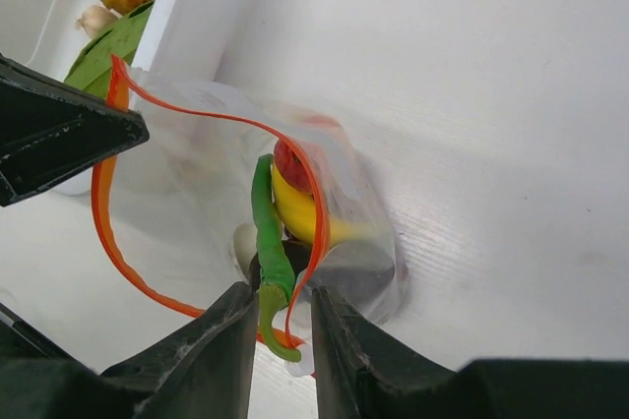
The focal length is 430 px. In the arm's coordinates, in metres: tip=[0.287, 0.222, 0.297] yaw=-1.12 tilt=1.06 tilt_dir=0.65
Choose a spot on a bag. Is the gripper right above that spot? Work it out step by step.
Bag: pixel (181, 202)
Where the gripper would land: (380, 294)
Error right in the image ≈ -0.231 m
Error up in the image ≈ 0.107 m
Image right, in the arm's axes = (cos(yaw), sin(yaw)) = (cos(-1.12), sin(-1.12)) = (0.436, -0.900)
Image up, in the arm's axes = (-sin(yaw), cos(yaw)) = (0.900, 0.436)
Move = error right × image right + error up × image up = -0.231 × (0.436, -0.900) + 0.107 × (0.900, 0.436) = (-0.004, 0.255) m
Goal = tip + move = (0.287, 0.222) + (-0.004, 0.255) = (0.283, 0.477) m
Distance to move = √((-0.004)² + 0.255²) = 0.255 m
Lined up (within 0.02 m)? 0.255 ≥ 0.02, so no
